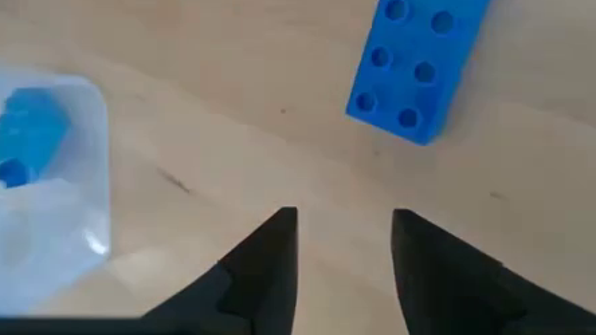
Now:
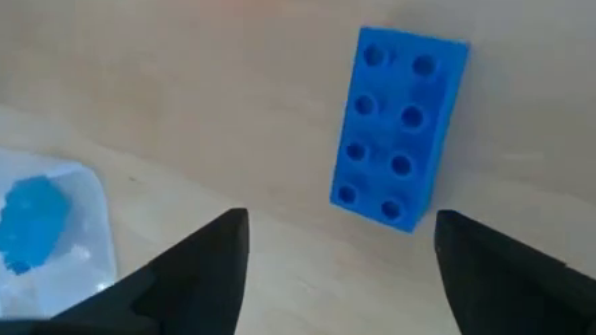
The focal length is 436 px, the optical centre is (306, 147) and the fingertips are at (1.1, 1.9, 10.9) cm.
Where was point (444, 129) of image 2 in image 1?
[472, 38]
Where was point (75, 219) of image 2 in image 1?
[74, 134]
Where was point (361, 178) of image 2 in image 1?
[381, 86]
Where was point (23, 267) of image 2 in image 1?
[16, 181]
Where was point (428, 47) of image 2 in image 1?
out of view
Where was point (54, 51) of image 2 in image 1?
out of view
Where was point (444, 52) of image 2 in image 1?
out of view
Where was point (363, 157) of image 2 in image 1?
[386, 63]
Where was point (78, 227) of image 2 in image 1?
[76, 142]
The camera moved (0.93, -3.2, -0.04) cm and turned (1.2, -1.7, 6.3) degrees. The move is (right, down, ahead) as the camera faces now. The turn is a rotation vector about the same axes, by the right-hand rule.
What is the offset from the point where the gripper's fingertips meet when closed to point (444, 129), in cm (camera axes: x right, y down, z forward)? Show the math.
Match in image 1: (472, 38)
Lens distortion: small
Without the rotation = (472, 38) rotated by (-1.2, 1.7, -6.3) degrees = (473, 28)
Shift in y = 28 − 129 = -101 px
Pixels from centre = 28 − 147 = -119 px
Depth = (focal length × move down − pixels from centre × move ahead) ÷ shift = (436 × (-3.2) − (-119) × (-0.04)) ÷ (-101) = (-1395.2 − 4.76) ÷ (-101) = -1399.96 ÷ (-101) = 13.9 cm
Right of the camera = (x − centre x) × depth ÷ focal length = (444 − 306) × 13.9 ÷ 436 = 4.4 cm
Down from the camera = (y − centre y) × depth ÷ focal length = (129 − 147) × 13.9 ÷ 436 = -0.6 cm
From the fingertips = (right, down, depth) − fingertips = (4.4, -0.6, 13.9) − (1.1, 1.9, 10.9) = (3.3, -2.5, 3.0) cm
Between the fingers? no
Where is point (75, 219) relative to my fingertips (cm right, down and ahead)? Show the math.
Match in image 1: (74, 134)
Lens distortion: small
Without the rotation = (74, 134) rotated by (-1.2, 1.7, -6.3) degrees = (91, 168)
Shift in y = 168 − 219 = -51 px
Pixels from centre = 168 − 147 = 21 px
Depth = (focal length × move down − pixels from centre × move ahead) ÷ shift = (436 × (-3.2) − 21 × (-0.04)) ÷ (-51) = (-1395.2 − (-0.84)) ÷ (-51) = -1394.36 ÷ (-51) = 27.3 cm
Right of the camera = (x − centre x) × depth ÷ focal length = (75 − 306) × 27.3 ÷ 436 = -14.5 cm
Down from the camera = (y − centre y) × depth ÷ focal length = (219 − 147) × 27.3 ÷ 436 = 4.5 cm
From the fingertips = (right, down, depth) − fingertips = (-14.5, 4.5, 27.3) − (1.1, 1.9, 10.9) = (-15.6, 2.6, 16.4) cm
Between the fingers? no
